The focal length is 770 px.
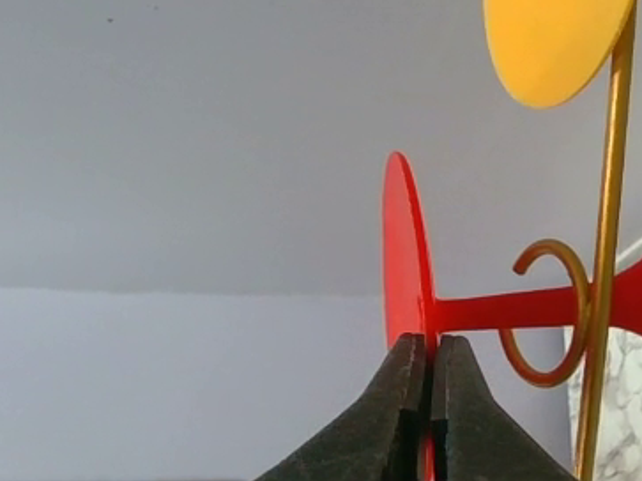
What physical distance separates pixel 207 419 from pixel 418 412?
34.66 inches

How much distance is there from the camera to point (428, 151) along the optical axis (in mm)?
617

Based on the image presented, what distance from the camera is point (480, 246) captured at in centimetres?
82.7

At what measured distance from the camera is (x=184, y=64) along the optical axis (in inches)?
20.32

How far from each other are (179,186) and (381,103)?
0.223m

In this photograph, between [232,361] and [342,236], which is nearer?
[342,236]

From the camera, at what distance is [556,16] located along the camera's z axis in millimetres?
160

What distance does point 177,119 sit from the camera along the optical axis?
1.914 feet

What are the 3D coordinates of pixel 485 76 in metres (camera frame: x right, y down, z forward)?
(0.112, -0.111, 0.513)

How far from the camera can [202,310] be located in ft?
3.267

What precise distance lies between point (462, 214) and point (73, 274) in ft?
1.516

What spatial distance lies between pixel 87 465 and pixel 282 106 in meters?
0.555

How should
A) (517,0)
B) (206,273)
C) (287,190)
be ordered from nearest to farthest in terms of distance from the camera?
1. (517,0)
2. (287,190)
3. (206,273)

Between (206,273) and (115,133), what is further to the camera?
(206,273)

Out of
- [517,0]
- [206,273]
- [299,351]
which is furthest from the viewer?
[299,351]

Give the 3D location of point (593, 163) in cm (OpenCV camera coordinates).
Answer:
(23.4, -6.7, 63.2)

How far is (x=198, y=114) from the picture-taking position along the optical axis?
22.77 inches

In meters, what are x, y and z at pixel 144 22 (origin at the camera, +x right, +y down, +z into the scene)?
(-0.100, -0.127, 0.476)

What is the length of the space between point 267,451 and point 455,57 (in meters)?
0.600

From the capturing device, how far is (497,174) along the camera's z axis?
0.658 meters

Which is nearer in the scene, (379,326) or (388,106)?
(388,106)

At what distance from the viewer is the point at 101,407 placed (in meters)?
0.948

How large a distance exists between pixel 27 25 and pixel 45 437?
1.909 feet
